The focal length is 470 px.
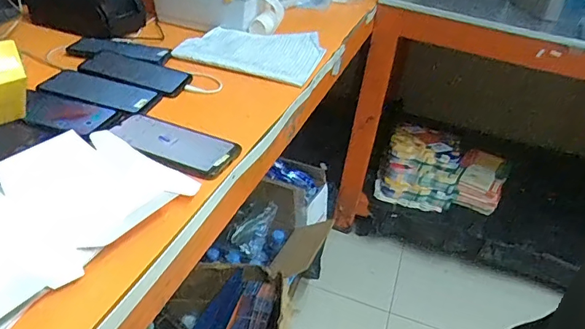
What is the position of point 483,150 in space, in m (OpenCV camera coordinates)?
(0.736, -0.056, 1.810)

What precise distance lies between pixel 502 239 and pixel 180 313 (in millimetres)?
1103

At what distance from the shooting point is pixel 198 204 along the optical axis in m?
0.510

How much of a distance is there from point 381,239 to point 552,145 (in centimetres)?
91.4

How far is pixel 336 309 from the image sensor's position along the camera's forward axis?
4.629 feet

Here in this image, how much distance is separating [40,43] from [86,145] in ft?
1.186

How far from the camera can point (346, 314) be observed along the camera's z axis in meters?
1.408

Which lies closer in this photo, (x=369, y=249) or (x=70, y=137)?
(x=70, y=137)

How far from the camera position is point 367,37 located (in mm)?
1402

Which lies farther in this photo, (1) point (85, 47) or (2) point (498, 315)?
(2) point (498, 315)

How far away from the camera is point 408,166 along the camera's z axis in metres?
1.653

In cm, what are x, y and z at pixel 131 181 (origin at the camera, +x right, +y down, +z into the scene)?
(-17.6, 1.8, 51.2)

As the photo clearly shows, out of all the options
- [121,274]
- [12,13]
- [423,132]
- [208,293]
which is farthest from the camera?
[423,132]

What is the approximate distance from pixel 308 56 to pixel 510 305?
119.0 cm

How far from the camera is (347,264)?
1.622 m

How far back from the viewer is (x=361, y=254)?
5.283 feet

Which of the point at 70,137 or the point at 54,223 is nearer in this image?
the point at 54,223

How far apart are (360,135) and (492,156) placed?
2.161 ft

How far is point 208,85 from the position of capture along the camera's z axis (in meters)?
0.767

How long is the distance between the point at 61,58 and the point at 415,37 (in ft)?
3.402

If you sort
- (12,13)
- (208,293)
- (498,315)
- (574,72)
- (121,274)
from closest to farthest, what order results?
(121,274)
(12,13)
(208,293)
(574,72)
(498,315)

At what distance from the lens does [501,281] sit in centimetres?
155.6

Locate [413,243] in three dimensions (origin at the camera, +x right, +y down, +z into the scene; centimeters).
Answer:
(41.2, 27.0, 159.1)
